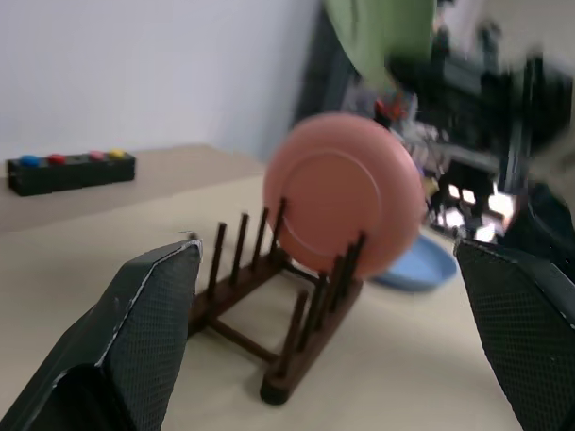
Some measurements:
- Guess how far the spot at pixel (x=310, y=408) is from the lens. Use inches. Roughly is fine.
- 11 inches
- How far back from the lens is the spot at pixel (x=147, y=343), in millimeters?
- 69 millimeters
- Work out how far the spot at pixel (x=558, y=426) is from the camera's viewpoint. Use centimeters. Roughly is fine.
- 6 centimeters
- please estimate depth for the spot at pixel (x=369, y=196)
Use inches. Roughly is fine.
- 14 inches
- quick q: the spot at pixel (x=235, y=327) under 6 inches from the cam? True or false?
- false
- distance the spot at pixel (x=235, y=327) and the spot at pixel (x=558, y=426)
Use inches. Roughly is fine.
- 12 inches
